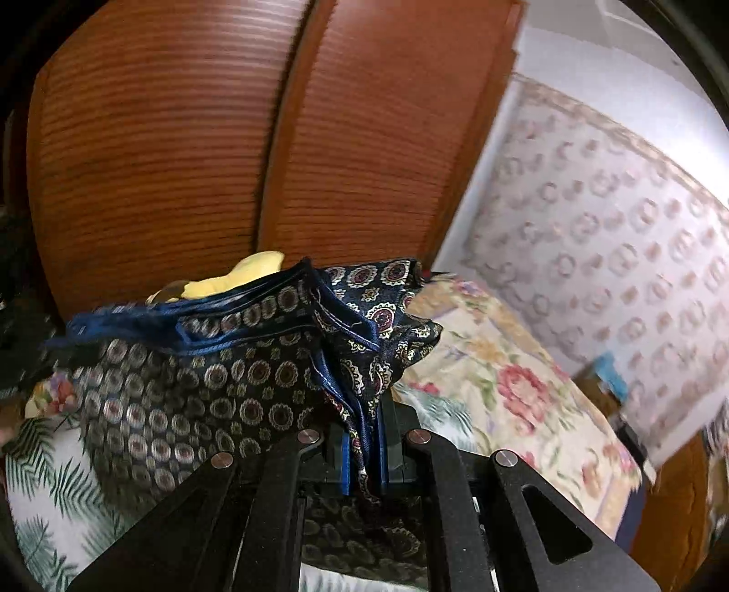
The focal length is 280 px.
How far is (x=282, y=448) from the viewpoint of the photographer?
74 mm

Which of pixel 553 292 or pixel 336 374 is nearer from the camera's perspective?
pixel 336 374

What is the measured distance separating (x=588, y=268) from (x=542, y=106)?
1.127 m

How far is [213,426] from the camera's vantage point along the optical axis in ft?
0.460

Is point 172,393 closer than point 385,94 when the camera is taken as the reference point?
Yes

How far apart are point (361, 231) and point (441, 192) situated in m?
0.384

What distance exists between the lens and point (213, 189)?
0.595m

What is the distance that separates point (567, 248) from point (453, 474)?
1.842m

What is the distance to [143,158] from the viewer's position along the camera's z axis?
0.424 metres

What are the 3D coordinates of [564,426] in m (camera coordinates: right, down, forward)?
(0.724, 0.417, 0.760)

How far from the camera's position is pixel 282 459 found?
69 millimetres

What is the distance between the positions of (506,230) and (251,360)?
6.318 ft

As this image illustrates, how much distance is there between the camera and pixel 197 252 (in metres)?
0.676

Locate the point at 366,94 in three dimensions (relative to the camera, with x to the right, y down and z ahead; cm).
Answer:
(0.9, -58.3, 59.5)

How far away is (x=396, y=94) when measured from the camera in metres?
0.635

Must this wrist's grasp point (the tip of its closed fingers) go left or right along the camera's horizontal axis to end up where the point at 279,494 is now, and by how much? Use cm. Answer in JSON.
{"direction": "left", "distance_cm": 2.1}

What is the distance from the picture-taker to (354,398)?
9.7 cm

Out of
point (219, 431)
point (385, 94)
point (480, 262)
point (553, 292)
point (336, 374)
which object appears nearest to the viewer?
point (336, 374)

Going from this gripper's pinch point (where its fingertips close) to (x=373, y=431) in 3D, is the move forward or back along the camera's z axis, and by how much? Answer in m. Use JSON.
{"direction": "back", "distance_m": 0.039}

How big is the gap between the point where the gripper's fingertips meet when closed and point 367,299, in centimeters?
4.2

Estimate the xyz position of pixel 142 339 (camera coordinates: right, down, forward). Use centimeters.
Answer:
(-16.0, 2.0, 15.9)

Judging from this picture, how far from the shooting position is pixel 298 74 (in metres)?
0.471

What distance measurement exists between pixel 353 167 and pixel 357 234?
24.1 centimetres

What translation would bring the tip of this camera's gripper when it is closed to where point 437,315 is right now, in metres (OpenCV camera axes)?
(0.277, -0.019, 0.897)

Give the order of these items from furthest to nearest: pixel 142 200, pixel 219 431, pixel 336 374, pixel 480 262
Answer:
pixel 480 262 > pixel 142 200 > pixel 219 431 > pixel 336 374

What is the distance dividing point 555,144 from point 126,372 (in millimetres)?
2094

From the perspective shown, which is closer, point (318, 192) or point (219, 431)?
point (219, 431)
